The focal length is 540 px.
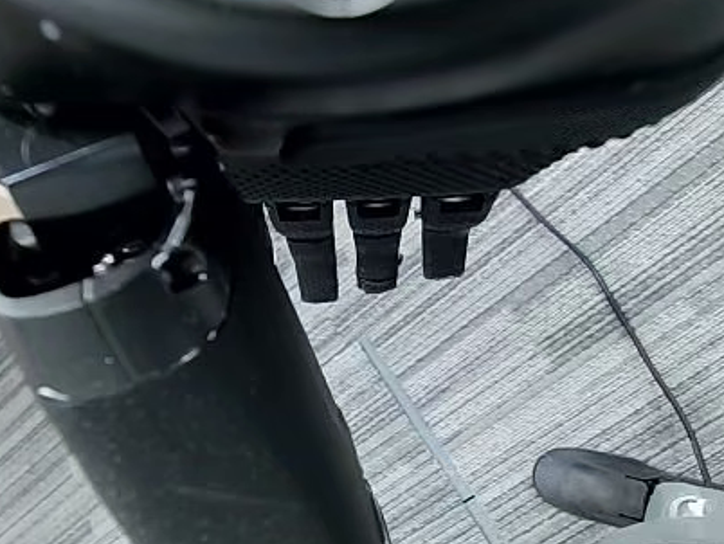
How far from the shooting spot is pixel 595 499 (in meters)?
0.548

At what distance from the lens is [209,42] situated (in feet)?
0.161

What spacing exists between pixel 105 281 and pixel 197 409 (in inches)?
0.77

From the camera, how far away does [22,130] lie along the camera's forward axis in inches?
2.24

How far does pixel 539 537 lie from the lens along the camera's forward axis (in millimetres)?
590

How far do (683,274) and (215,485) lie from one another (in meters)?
0.635

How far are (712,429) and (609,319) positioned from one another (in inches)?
5.58

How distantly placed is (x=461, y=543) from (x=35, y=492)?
795 millimetres

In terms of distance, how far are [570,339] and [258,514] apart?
1.977 feet

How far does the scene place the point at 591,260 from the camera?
0.633 metres

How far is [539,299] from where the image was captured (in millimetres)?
646

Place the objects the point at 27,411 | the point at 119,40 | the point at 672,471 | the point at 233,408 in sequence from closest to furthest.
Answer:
the point at 119,40 → the point at 233,408 → the point at 672,471 → the point at 27,411

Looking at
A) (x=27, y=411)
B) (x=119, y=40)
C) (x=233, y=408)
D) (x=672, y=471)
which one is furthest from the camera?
(x=27, y=411)

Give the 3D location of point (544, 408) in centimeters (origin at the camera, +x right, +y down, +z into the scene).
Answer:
(20.3, 15.4, 61.7)

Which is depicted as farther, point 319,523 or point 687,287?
point 687,287

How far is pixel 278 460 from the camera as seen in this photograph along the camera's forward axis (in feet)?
0.244

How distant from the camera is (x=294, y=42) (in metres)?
0.050

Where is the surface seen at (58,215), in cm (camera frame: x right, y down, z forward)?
(-3.4, -0.6, 6.0)

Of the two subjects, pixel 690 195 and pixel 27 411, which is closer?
pixel 690 195

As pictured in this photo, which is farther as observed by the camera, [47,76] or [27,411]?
[27,411]

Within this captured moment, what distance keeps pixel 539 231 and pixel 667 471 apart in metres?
0.287

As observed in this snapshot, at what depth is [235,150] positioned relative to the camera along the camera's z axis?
0.206ft

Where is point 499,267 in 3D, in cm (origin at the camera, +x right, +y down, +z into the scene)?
(16.3, -0.4, 67.3)
